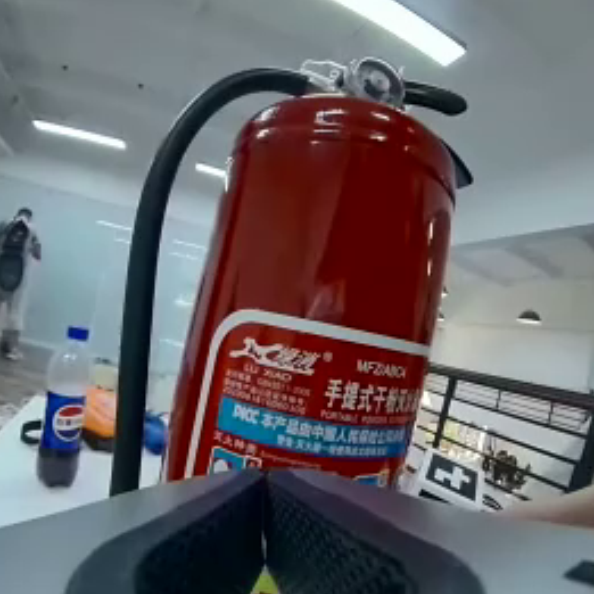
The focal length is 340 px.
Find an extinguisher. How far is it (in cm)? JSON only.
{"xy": [301, 369], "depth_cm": 12.4}
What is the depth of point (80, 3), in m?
2.584
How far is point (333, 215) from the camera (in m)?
0.132
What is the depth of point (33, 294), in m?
4.468
